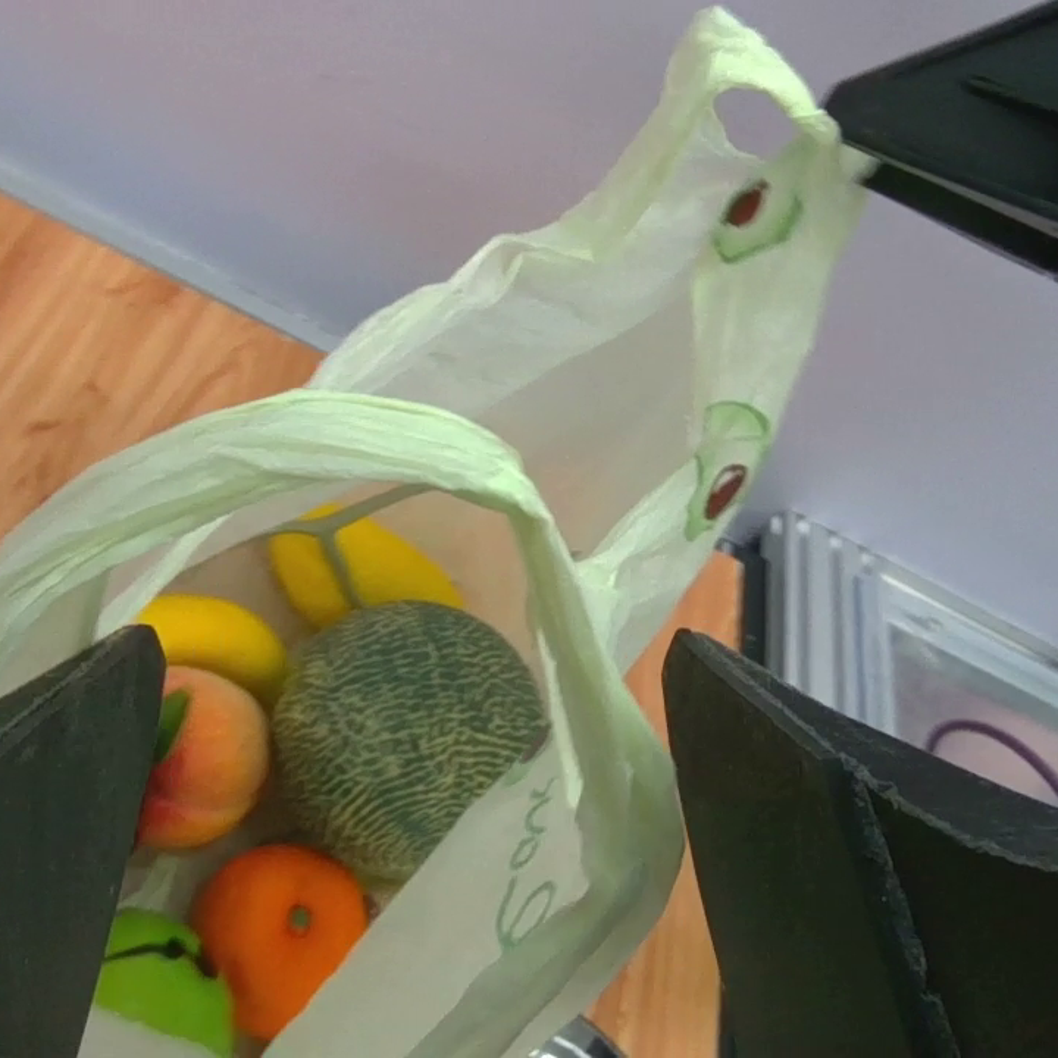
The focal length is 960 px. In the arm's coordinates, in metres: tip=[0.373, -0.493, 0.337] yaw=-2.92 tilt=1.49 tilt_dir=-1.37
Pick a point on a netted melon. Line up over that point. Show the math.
Netted melon: pixel (409, 707)
Where the gripper would land: (171, 959)
Offset right in the image ≈ 0.072 m
Offset up in the image ≈ 0.091 m
Image right, in the arm's axes = (cos(yaw), sin(yaw)) = (cos(-2.92), sin(-2.92)) = (-0.976, -0.220)
Image up, in the arm's axes = (-sin(yaw), cos(yaw)) = (0.220, -0.976)
Move = offset right × image right + offset up × image up = 0.072 × (-0.976, -0.220) + 0.091 × (0.220, -0.976) = (-0.050, -0.105) m
Target = tip + move = (0.373, -0.493) + (-0.050, -0.105) = (0.323, -0.598) m
Length of the move = √((-0.050)² + (-0.105)²) = 0.116 m
Lined up before moving (within 0.02 m)? 0.116 ≥ 0.02, so no
